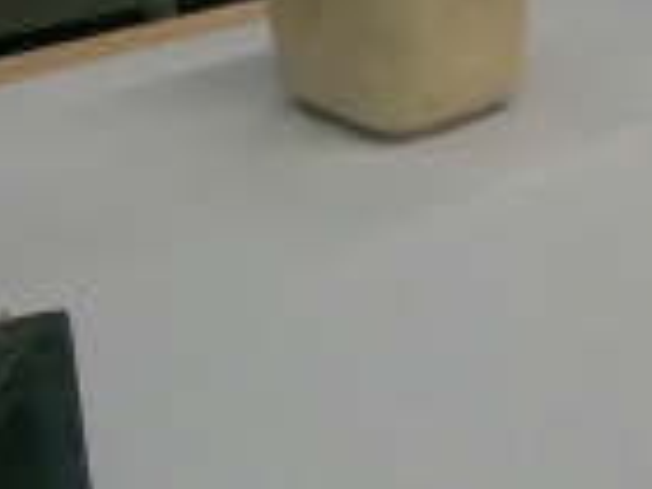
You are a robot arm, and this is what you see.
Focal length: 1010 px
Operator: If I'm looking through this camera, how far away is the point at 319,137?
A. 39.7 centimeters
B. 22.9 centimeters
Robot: A
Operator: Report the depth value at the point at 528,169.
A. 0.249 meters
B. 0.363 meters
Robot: B
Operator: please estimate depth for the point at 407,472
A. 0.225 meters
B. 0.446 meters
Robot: A
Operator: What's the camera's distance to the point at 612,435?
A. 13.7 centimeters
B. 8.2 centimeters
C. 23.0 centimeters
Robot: C
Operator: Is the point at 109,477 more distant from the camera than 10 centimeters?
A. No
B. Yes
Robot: B
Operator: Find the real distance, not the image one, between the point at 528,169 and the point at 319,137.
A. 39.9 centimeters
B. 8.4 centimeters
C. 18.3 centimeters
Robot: B
